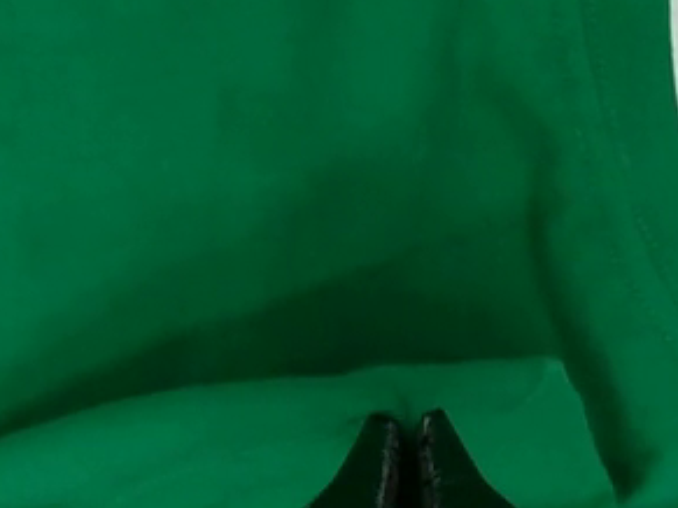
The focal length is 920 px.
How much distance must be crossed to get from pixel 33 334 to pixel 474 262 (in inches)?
4.39

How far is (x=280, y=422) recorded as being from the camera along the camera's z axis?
0.747 feet

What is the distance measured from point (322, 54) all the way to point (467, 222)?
0.166 ft

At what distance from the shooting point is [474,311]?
224 millimetres

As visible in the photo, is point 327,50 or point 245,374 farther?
point 245,374

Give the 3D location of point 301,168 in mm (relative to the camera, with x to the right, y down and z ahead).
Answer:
(-8, -19, 215)

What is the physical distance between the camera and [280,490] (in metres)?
0.238

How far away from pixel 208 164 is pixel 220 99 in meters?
0.015

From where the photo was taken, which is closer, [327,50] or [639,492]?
[327,50]

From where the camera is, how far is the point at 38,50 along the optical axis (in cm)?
21.2

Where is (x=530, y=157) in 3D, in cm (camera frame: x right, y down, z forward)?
(4.4, -2.2, 20.9)

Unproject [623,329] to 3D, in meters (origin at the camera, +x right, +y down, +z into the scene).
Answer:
(0.069, 0.018, 0.217)

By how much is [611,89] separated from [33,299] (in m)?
0.147

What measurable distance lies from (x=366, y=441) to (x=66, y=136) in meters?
0.125

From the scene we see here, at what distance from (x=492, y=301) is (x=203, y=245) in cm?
7.1

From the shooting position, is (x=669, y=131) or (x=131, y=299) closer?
(x=669, y=131)

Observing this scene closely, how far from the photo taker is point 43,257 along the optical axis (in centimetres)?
22.9

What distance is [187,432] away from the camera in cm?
23.1

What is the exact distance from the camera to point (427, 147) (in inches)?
8.30

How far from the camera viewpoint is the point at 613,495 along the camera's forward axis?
9.02 inches

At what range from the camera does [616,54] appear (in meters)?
0.200
